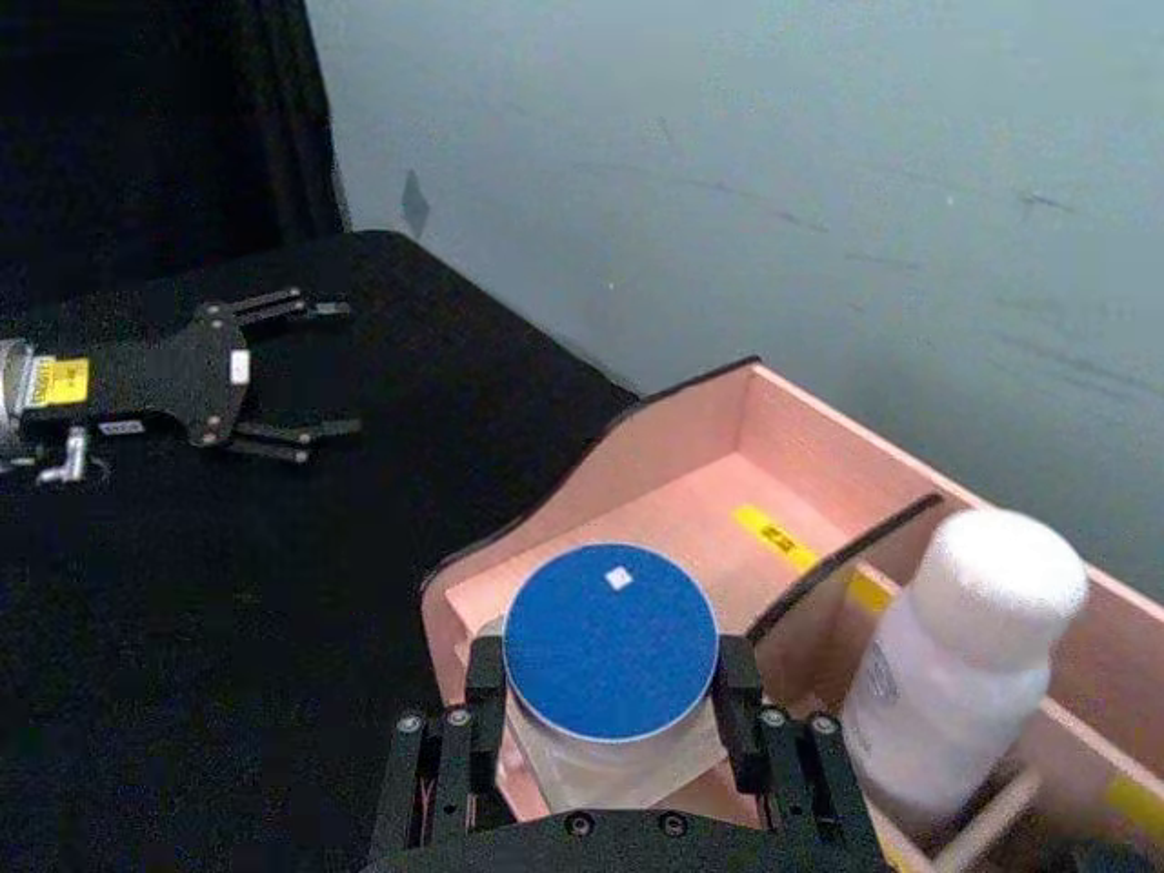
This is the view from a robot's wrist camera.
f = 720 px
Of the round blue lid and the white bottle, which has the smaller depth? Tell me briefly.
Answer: the round blue lid
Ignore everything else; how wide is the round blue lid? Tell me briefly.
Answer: 4.5 centimetres or so.
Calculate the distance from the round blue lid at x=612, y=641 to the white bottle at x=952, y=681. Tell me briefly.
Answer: Around 9.8 centimetres, point to point.
